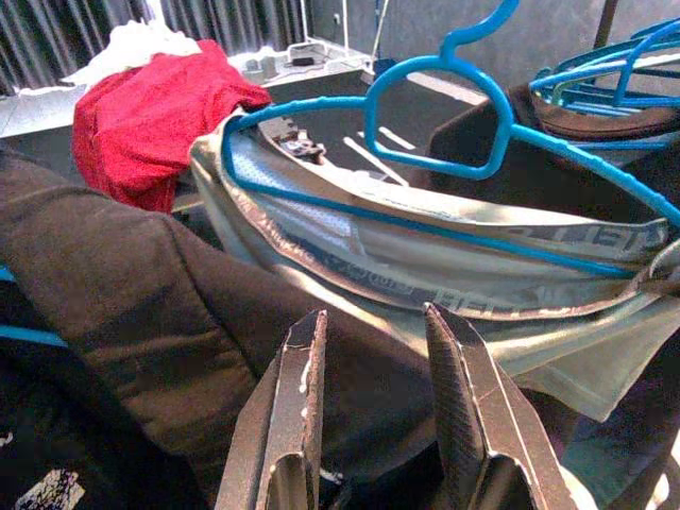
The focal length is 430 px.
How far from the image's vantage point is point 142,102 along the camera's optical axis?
1.04m

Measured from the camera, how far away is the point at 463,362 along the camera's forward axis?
0.08m

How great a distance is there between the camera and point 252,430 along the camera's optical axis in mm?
73

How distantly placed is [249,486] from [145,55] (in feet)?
4.32

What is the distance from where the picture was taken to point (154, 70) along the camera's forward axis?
110.1 cm

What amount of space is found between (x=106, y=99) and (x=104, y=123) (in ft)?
0.30

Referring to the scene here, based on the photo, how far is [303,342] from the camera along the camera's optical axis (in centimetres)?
9.1

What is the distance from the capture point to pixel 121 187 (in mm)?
976

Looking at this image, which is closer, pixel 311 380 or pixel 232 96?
pixel 311 380

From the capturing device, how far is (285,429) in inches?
2.81

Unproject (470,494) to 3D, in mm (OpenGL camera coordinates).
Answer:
(21, -40, -71)

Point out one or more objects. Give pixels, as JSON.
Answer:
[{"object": "hanger", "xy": [426, 116]}]

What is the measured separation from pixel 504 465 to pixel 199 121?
108.0 cm

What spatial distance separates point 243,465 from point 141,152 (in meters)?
1.05

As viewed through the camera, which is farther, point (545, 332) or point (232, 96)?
point (232, 96)

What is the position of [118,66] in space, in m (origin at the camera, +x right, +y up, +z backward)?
(-0.595, 0.502, -1.133)

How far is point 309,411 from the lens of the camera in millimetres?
75

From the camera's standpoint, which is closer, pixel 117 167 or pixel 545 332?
pixel 545 332
